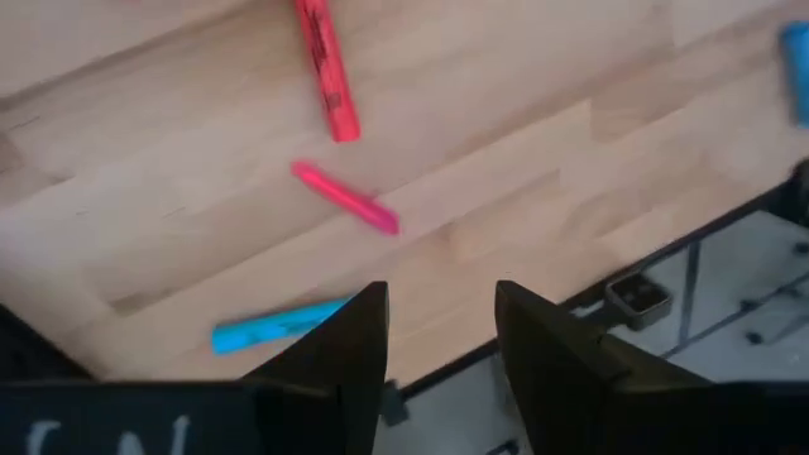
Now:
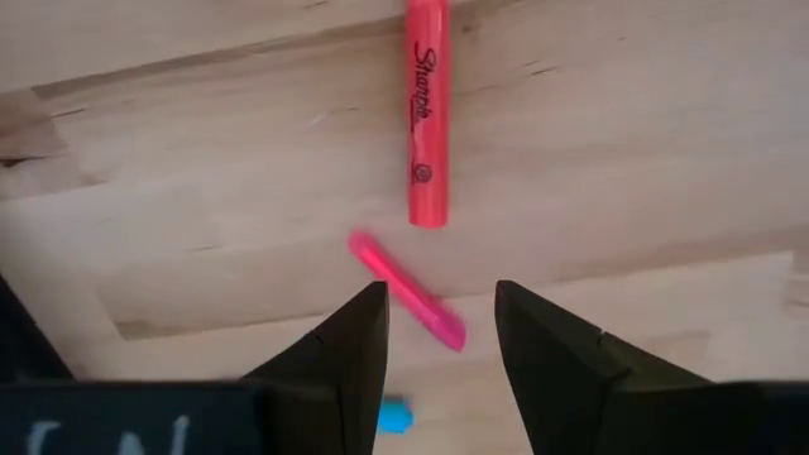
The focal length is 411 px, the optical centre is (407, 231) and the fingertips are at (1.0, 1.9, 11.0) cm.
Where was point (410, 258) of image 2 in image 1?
[341, 171]
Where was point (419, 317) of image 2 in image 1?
[361, 216]
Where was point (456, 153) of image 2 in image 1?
[352, 82]
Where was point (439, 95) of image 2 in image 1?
[331, 39]
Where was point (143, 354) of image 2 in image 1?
[142, 324]
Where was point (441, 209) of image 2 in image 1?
[355, 124]
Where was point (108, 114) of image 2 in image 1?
[56, 118]
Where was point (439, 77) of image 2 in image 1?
[327, 24]
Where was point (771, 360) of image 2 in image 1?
[600, 178]
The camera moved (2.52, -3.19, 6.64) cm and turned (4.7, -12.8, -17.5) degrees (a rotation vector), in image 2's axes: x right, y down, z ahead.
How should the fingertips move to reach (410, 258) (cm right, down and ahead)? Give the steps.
In image 1: (341, 171)
Lens distortion: small
Corrected for the turn = (341, 171) rotated by (-4.7, 12.8, 17.5) degrees = (448, 202)
Parallax in y = 202 − 258 = -56 px
Pixels from centre = 202 − 231 = -29 px
Depth = (focal length × move down − pixels from centre × move ahead) ÷ parallax = (411 × (-3.19) − (-29) × 6.64) ÷ (-56) = (-1311.09 − (-192.56)) ÷ (-56) = -1118.53 ÷ (-56) = 20.0 cm
Right of the camera = (x − centre x) × depth ÷ focal length = (410 − 407) × 20.0 ÷ 411 = 0.1 cm
Down from the camera = (y − centre y) × depth ÷ focal length = (258 − 231) × 20.0 ÷ 411 = 1.3 cm
Offset = (right, down, depth) − fingertips = (0.1, 1.3, 20.0) − (1.0, 1.9, 11.0) = (-0.9, -0.6, 9.0) cm
Would the fingertips close on that exact spot? no
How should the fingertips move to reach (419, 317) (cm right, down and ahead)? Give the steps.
In image 1: (361, 216)
Lens distortion: small
Corrected for the turn = (361, 216) rotated by (-4.7, 12.8, 17.5) degrees = (453, 250)
Parallax in y = 250 − 317 = -67 px
Pixels from centre = 250 − 231 = 19 px
Depth = (focal length × move down − pixels from centre × move ahead) ÷ parallax = (411 × (-3.19) − 19 × 6.64) ÷ (-67) = (-1311.09 − 126.16) ÷ (-67) = -1437.25 ÷ (-67) = 21.5 cm
Right of the camera = (x − centre x) × depth ÷ focal length = (419 − 407) × 21.5 ÷ 411 = 0.6 cm
Down from the camera = (y − centre y) × depth ÷ focal length = (317 − 231) × 21.5 ÷ 411 = 4.5 cm
Offset = (right, down, depth) − fingertips = (0.6, 4.5, 21.5) − (1.0, 1.9, 11.0) = (-0.4, 2.6, 10.5) cm
Would the fingertips close on that exact spot? no
